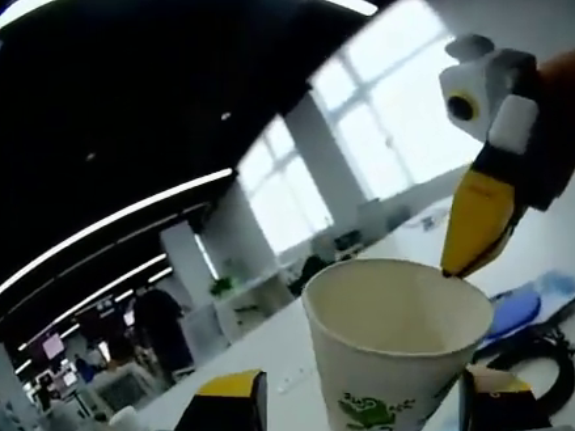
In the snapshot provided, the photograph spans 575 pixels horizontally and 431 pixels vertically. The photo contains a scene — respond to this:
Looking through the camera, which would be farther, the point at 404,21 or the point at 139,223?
the point at 139,223

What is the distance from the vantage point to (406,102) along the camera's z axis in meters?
2.372

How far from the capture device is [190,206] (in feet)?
18.176

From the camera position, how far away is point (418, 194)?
8.377ft

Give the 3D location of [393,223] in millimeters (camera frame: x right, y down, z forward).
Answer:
(1138, 72, 2852)

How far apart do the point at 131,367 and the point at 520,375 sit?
2260mm

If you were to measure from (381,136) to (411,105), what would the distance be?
1.588 feet

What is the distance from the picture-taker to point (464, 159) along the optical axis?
211.4cm

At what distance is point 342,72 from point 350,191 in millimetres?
1426

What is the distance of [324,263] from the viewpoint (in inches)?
111.98

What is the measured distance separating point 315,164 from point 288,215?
3.435 feet

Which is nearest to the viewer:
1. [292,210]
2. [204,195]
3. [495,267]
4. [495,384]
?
[495,384]

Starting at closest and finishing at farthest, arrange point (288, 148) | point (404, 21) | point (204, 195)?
point (404, 21)
point (288, 148)
point (204, 195)

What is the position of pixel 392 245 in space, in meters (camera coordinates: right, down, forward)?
(0.475, 0.133, 1.198)

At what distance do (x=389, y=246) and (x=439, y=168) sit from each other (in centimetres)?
160.2

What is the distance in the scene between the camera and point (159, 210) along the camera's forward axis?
5.062 meters

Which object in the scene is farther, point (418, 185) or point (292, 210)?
point (292, 210)

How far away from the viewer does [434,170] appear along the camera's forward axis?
93.96 inches

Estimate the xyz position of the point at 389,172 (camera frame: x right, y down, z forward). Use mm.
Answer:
(1051, -475, 2772)

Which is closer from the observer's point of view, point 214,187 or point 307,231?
point 307,231

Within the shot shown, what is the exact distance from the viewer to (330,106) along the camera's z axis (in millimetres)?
3065

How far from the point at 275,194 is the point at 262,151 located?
0.716 metres

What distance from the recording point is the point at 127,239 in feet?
15.392
